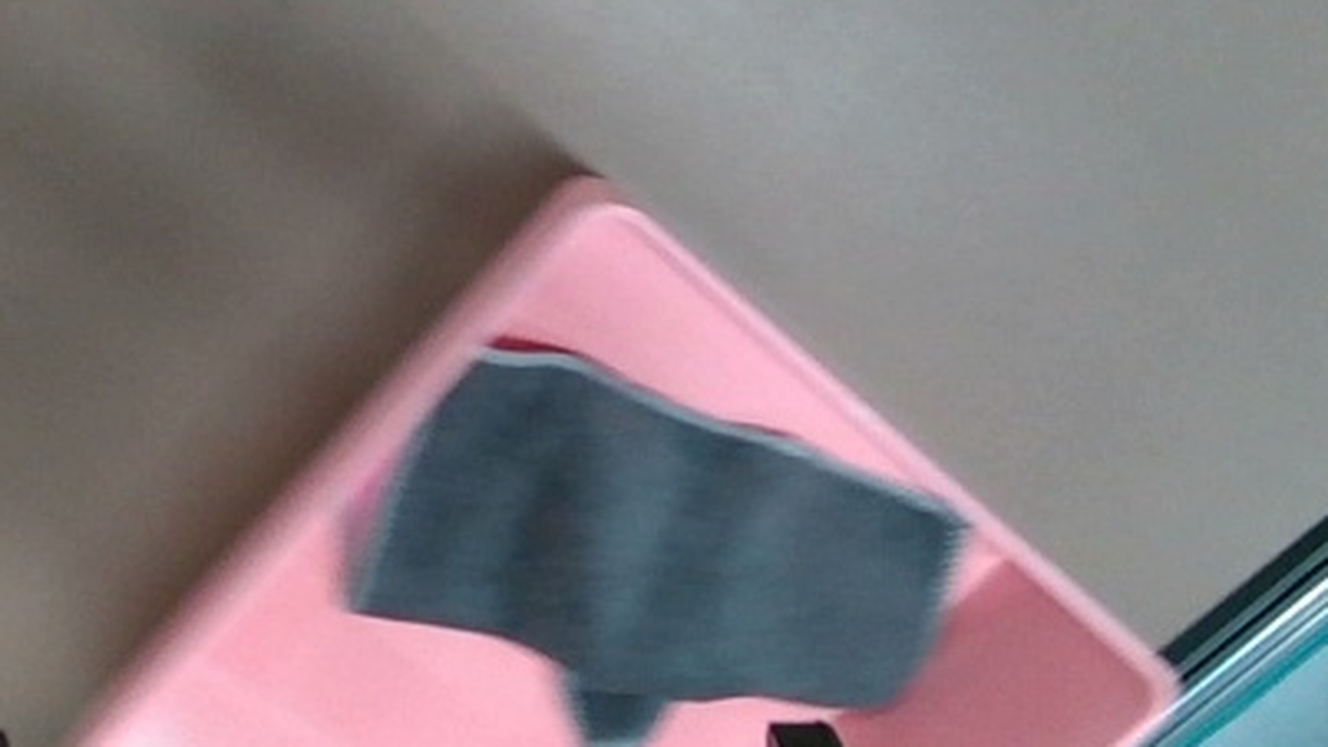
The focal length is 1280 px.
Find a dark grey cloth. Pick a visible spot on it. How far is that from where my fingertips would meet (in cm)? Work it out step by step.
Where the fingertips would meet: pixel (396, 745), depth ≈ 16.4 cm
Dark grey cloth: pixel (675, 553), depth ≈ 47.1 cm
Ahead = object depth - fingertip depth = 47.1 - 16.4 = 30.7 cm
Right of the fingertips ≈ 8.3 cm
Down from the fingertips ≈ 4.1 cm
Distance = sqrt(ahead^2 + right^2 + down^2) = sqrt(30.7^2 + 8.3^2 + 4.1^2) = 32.1 cm
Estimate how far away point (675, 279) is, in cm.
45.8
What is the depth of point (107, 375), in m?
0.472
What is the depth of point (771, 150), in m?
0.448
